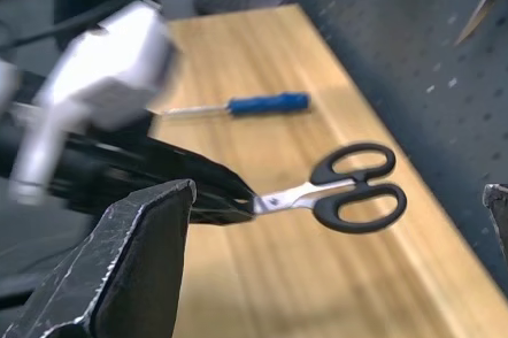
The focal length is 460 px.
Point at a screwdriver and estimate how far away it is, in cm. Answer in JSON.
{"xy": [282, 104], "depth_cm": 48.1}
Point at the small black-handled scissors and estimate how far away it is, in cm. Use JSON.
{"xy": [328, 179], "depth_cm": 29.8}
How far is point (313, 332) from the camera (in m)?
0.320
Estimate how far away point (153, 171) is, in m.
0.237
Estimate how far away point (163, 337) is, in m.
0.079
